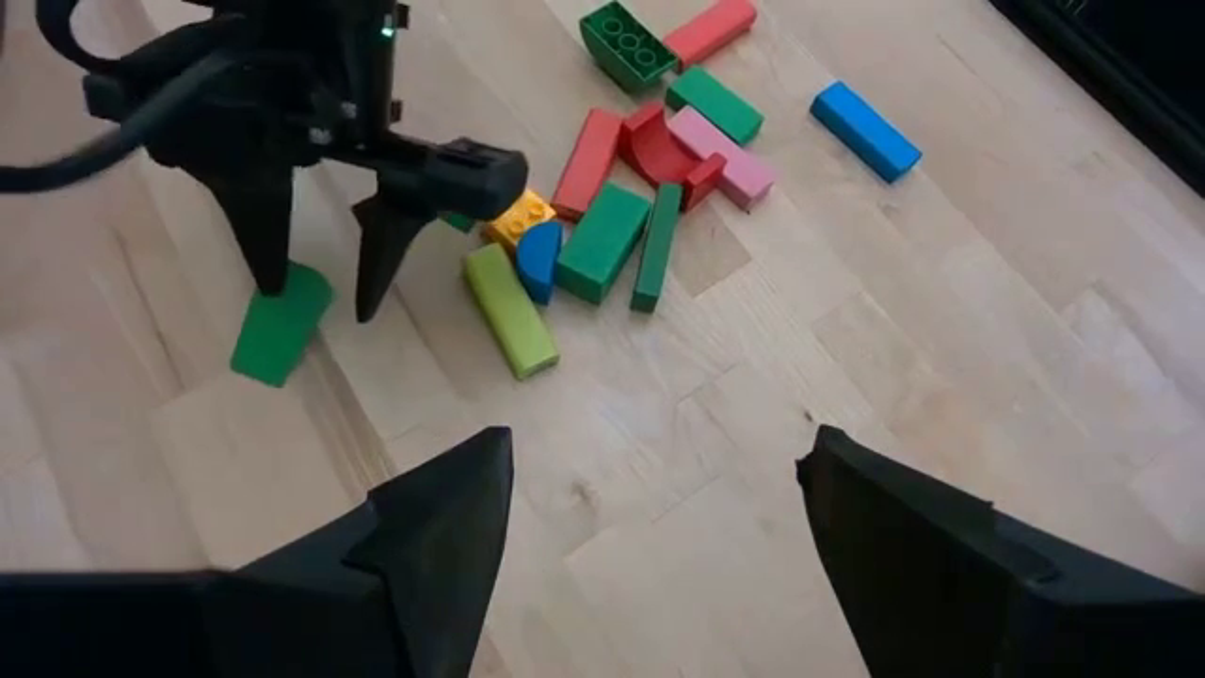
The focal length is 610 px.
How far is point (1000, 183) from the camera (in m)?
0.406
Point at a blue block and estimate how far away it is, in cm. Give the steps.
Location: (842, 112)
Edge pixels: (822, 92), (908, 171)
Apparent span = sqrt((908 - 822)^2 + (171 - 92)^2) = 117 px
True span ≈ 7.7 cm
Depth = focal length * true span / apparent span = 610 * 7.7 / 117 = 40.1 cm
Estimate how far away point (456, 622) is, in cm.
7.6
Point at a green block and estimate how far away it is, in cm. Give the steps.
Location: (283, 319)
Edge pixels: (251, 377), (308, 267)
Apparent span = sqrt((308 - 251)^2 + (377 - 267)^2) = 124 px
True span ≈ 6.6 cm
Depth = focal length * true span / apparent span = 610 * 6.6 / 124 = 32.5 cm
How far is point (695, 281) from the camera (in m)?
0.362
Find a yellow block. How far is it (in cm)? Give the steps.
Location: (530, 213)
Edge pixels: (498, 241), (543, 199)
Apparent span = sqrt((543 - 498)^2 + (241 - 199)^2) = 62 px
True span ≈ 3.6 cm
Depth = focal length * true span / apparent span = 610 * 3.6 / 62 = 35.4 cm
